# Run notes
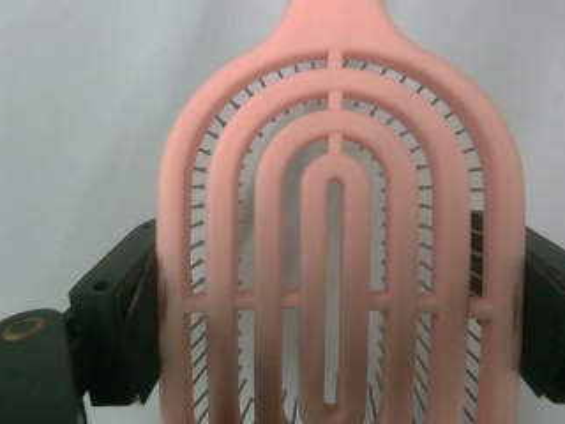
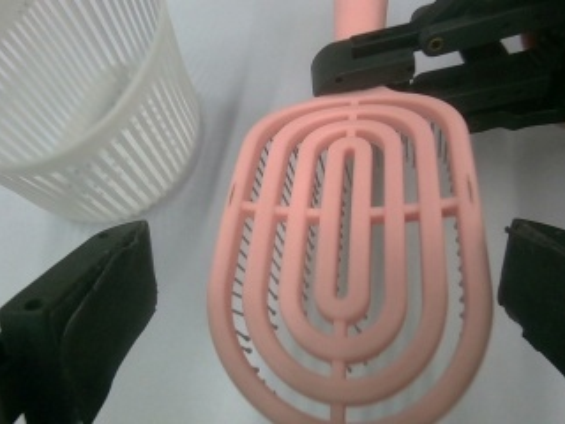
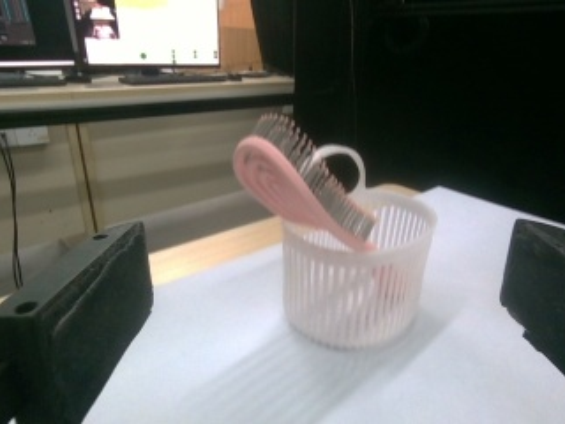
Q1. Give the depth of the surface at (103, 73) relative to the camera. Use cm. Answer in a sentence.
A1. The distance between the camera and the surface at (103, 73) comes out to 154.4 centimeters.

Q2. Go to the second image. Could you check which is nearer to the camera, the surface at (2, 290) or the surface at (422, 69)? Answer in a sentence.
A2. Of the surface at (2, 290) and the surface at (422, 69), the lower depth value goes to the surface at (2, 290).

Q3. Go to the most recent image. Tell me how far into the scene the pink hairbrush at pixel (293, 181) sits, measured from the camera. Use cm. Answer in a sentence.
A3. From where the picture was taken, the pink hairbrush at pixel (293, 181) is about 21.4 centimeters away.

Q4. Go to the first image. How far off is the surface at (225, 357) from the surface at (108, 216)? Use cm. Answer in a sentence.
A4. The distance of the surface at (108, 216) from the surface at (225, 357) is about 9.1 centimeters.

